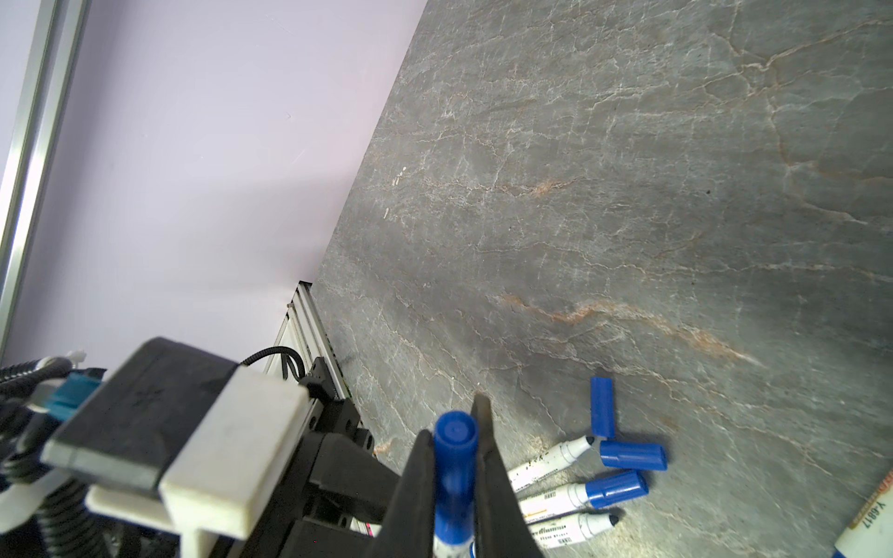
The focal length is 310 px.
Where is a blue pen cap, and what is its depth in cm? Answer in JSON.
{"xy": [609, 491], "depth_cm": 19.0}
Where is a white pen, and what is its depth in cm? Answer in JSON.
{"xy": [559, 458], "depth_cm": 21.5}
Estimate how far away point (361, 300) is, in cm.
48.1
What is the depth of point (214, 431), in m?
0.08
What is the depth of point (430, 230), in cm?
39.5
